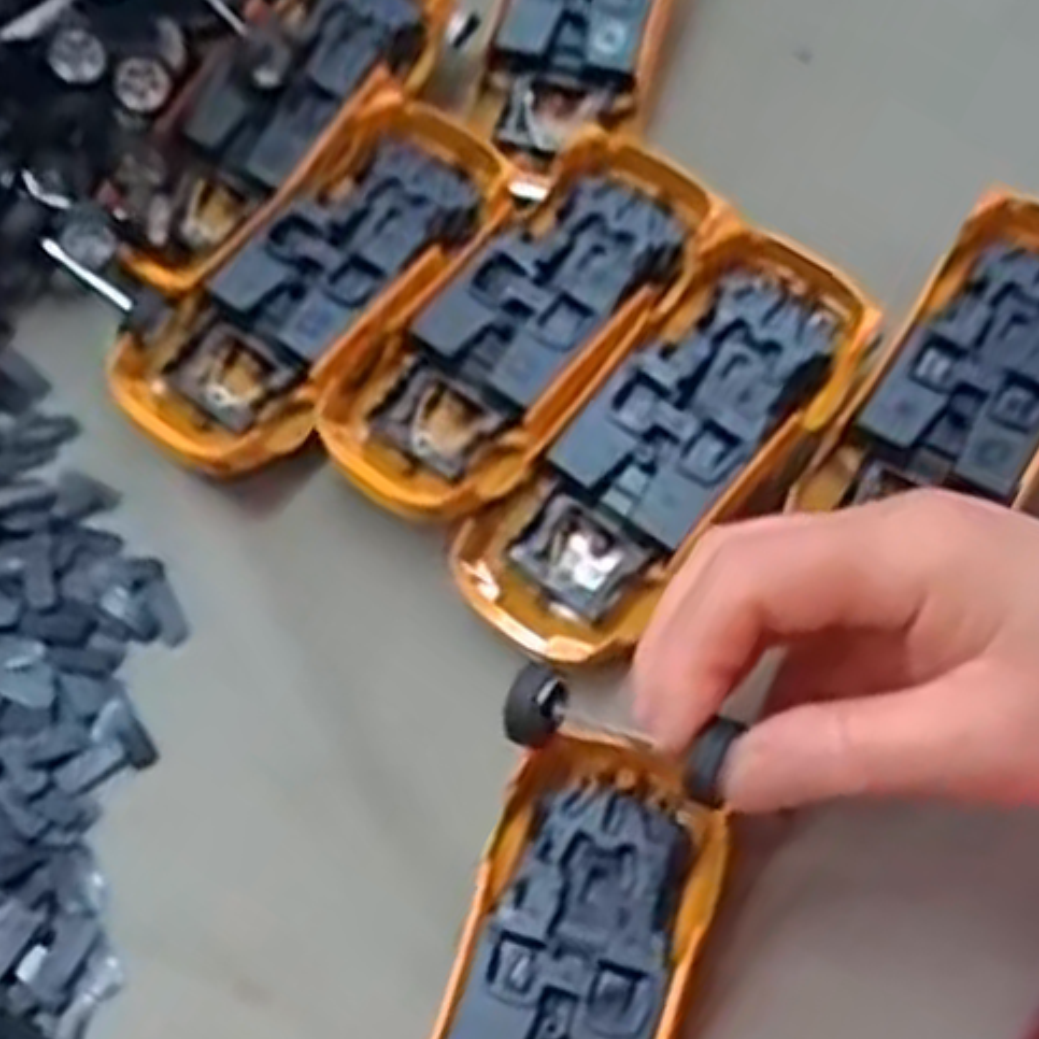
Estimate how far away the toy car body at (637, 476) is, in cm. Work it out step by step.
Edges: (835, 270), (508, 640)
Physical size ≈ 13.5 cm
Size in pixels = √((835 - 508)² + (640 - 270)²) = 494 px
Focal length ≈ 1520 px
Depth = focal length · physical size / size in pixels = 1520 · 13.5 / 494 = 41.5 cm
